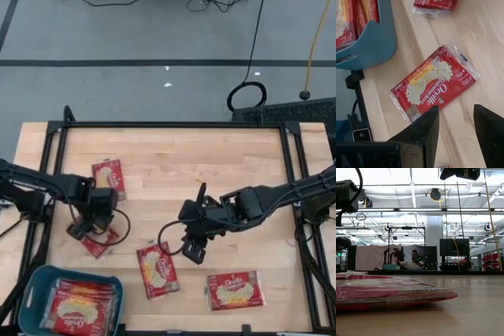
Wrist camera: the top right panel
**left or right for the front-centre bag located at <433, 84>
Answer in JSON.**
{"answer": "left"}

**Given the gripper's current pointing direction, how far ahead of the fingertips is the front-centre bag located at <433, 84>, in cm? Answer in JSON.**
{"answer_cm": 20}

